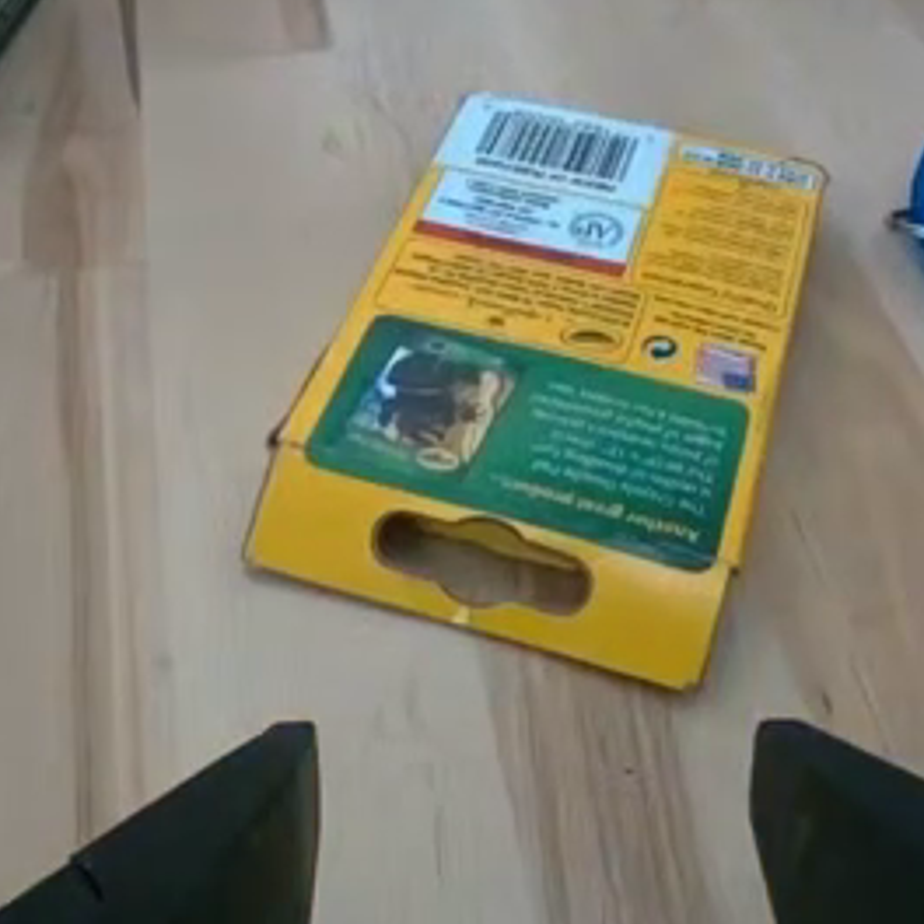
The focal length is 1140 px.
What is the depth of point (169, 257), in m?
0.21
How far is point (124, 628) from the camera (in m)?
0.16
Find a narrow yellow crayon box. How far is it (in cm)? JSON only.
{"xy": [526, 428], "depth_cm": 17.2}
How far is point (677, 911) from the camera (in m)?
0.14
